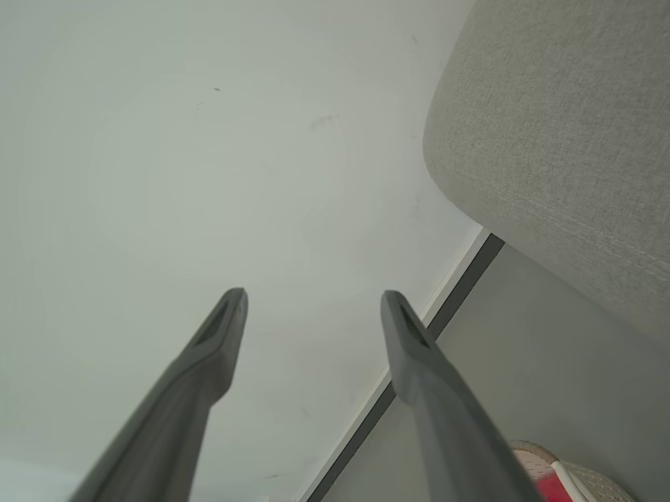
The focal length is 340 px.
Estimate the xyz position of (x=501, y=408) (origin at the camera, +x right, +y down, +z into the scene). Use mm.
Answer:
(287, 272, 579)

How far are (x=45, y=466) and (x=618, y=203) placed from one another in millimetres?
1241

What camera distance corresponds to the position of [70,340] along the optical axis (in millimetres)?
660

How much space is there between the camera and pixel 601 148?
20.1cm

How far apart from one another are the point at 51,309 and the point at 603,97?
0.85 m

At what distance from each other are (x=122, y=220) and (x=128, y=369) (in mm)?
351

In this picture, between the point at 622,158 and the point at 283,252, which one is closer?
the point at 622,158

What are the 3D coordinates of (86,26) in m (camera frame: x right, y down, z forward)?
(-0.344, -0.314, 0.469)

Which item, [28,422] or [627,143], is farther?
[28,422]

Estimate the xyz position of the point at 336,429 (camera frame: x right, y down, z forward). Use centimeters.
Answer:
(0.2, 47.6, 88.0)

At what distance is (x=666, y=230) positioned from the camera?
0.547ft

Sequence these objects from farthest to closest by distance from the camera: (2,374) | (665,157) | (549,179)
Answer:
(2,374)
(549,179)
(665,157)

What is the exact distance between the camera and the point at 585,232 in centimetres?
21.5

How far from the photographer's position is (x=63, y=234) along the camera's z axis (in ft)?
1.89

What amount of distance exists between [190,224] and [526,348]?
2.043ft

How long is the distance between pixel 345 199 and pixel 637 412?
1.675 feet

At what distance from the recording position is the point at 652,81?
0.18 m

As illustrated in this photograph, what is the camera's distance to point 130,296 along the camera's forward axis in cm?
64.4

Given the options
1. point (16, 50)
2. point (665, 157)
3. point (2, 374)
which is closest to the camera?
point (665, 157)

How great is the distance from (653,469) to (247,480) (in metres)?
0.93

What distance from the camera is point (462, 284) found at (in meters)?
0.73

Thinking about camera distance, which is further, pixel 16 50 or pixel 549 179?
pixel 16 50

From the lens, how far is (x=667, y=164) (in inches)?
6.56
